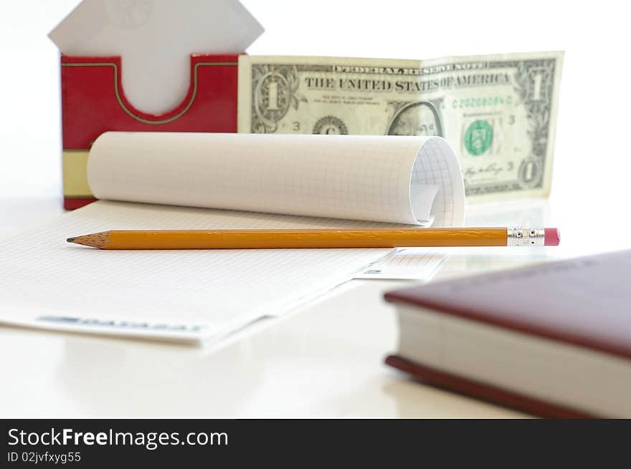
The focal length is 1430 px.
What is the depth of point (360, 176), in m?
0.581
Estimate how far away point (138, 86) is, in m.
0.664
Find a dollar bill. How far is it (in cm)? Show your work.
Position in the image: (421, 106)
Opposite edges: (241, 83), (553, 126)
Size in the image = sqrt((553 - 241)^2 + (126 - 83)^2) = 315 px
True size ≈ 14.5 cm
Depth = focal length * true size / size in the image = 1430 * 14.5 / 315 = 65.8 cm
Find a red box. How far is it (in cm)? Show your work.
Position in the image: (117, 114)
Opposite edges: (62, 129), (236, 81)
Size in the image = sqrt((236 - 62)^2 + (129 - 81)^2) = 180 px
True size ≈ 8.3 cm
Depth = focal length * true size / size in the image = 1430 * 8.3 / 180 = 65.9 cm
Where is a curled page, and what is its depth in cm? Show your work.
Position in the image: (285, 175)
Opposite edges: (87, 166), (463, 186)
Size in the image = sqrt((463 - 87)^2 + (186 - 166)^2) = 377 px
True size ≈ 15.8 cm
Depth = focal length * true size / size in the image = 1430 * 15.8 / 377 = 59.9 cm
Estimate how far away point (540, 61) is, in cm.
68.4
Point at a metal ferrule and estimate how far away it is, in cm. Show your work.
Position in the image: (525, 236)
Opposite edges: (506, 236), (545, 236)
Size in the image = 545 - 506 = 39 px
True size ≈ 1.5 cm
Depth = focal length * true size / size in the image = 1430 * 1.5 / 39 = 55.0 cm
